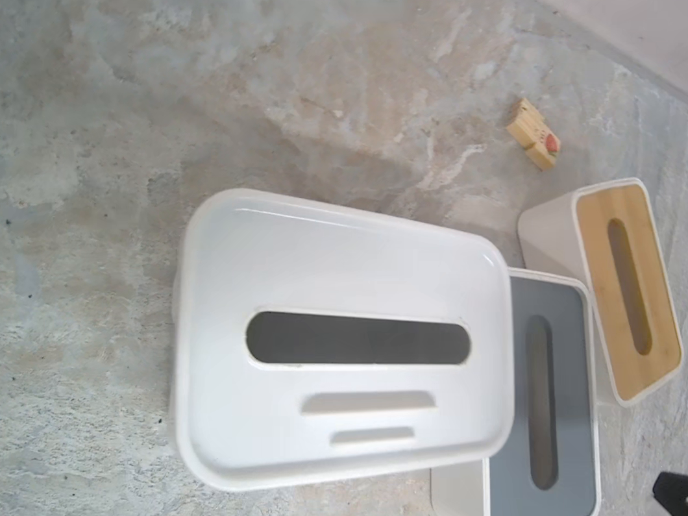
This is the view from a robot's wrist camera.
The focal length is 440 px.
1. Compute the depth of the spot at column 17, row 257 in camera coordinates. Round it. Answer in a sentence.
Along the camera's viewing axis, the spot at column 17, row 257 is 24 centimeters out.
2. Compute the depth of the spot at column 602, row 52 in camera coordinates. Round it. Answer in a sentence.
Along the camera's viewing axis, the spot at column 602, row 52 is 51 centimeters out.
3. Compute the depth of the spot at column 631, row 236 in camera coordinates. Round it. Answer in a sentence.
Along the camera's viewing axis, the spot at column 631, row 236 is 39 centimeters out.
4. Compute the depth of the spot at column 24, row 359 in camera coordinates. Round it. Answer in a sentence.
Along the camera's viewing axis, the spot at column 24, row 359 is 23 centimeters out.
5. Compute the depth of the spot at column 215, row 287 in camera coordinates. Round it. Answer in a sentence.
Along the camera's viewing axis, the spot at column 215, row 287 is 19 centimeters out.
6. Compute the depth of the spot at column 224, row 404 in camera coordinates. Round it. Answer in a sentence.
Along the camera's viewing axis, the spot at column 224, row 404 is 18 centimeters out.
